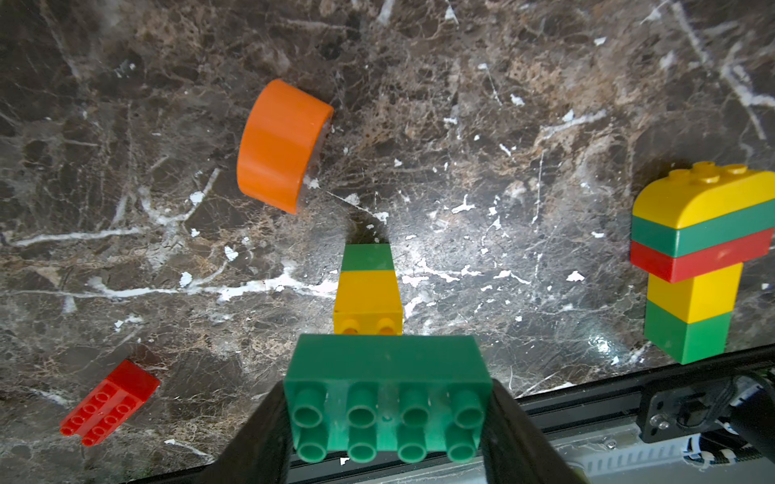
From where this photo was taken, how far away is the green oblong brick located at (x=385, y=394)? 81 mm
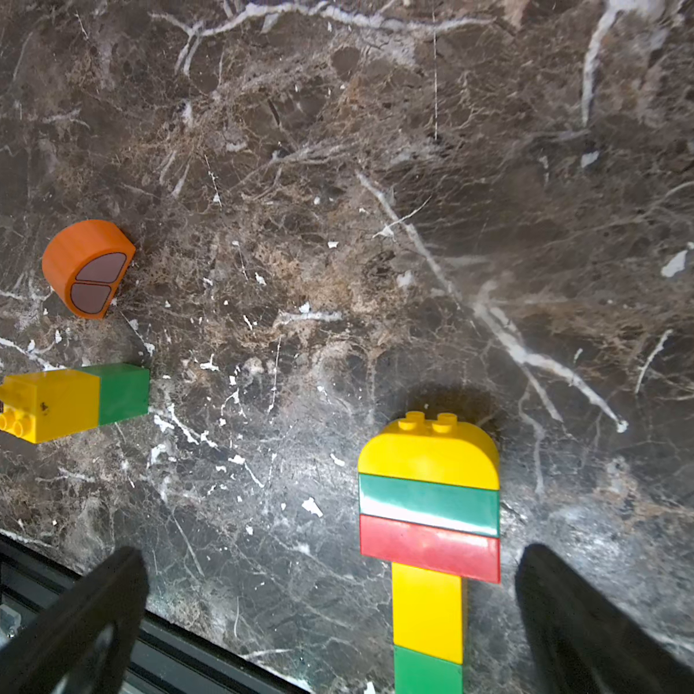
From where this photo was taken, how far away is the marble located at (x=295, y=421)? 240 mm
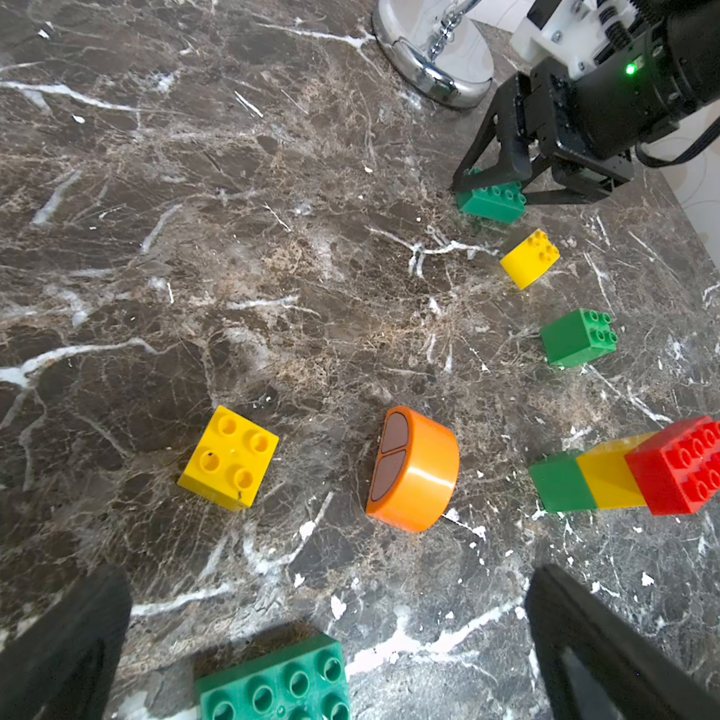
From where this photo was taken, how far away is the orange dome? 211 mm
